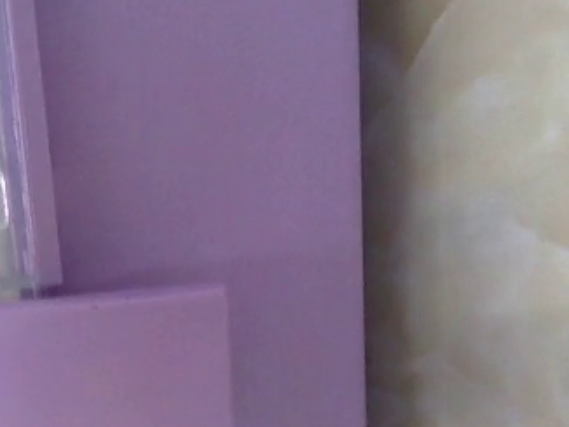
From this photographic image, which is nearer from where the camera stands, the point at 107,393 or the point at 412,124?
the point at 107,393

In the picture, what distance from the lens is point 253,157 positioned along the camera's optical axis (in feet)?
0.435

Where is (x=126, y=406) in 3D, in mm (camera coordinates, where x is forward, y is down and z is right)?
(110, 32, -26)

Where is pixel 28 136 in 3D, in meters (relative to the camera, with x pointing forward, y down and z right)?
(0.108, -0.012, -0.041)

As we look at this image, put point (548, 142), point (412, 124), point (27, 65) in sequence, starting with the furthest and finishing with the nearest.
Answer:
point (412, 124), point (548, 142), point (27, 65)

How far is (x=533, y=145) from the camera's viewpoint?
13.4 centimetres

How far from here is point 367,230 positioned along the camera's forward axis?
0.581ft

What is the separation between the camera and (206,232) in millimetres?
129

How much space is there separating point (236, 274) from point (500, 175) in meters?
0.055

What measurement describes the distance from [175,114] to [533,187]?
0.222 ft

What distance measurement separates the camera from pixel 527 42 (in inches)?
5.25

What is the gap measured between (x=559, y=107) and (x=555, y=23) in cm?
1.4

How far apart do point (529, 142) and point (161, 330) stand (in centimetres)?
7.6

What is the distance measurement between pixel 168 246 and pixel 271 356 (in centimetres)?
3.2

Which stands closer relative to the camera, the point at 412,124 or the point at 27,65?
the point at 27,65

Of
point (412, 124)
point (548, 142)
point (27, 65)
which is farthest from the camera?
point (412, 124)

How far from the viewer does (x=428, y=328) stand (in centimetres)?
16.2

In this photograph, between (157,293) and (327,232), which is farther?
(327,232)

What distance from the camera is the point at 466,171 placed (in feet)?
0.487

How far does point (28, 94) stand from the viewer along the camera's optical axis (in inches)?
4.21

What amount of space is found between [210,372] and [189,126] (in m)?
0.044

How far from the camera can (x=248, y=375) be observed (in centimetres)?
13.5

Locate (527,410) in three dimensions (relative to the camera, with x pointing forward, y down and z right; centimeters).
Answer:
(13.9, 3.9, 4.8)
